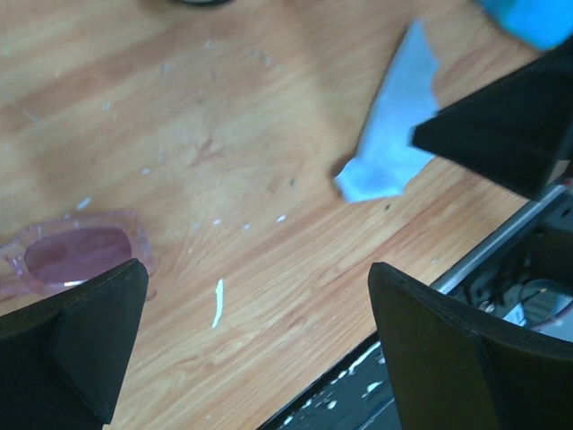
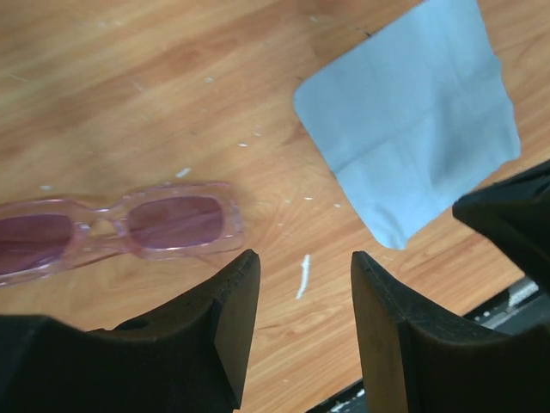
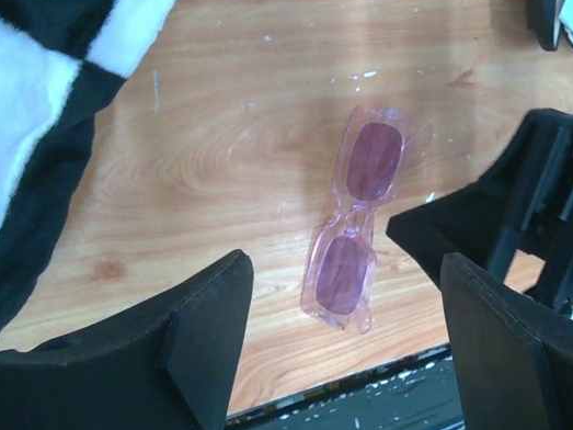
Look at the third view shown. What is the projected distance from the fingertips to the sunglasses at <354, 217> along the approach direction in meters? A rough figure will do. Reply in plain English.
That'd be 0.12m.
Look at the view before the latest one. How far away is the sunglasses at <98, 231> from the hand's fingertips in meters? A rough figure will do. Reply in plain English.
I estimate 0.13m.
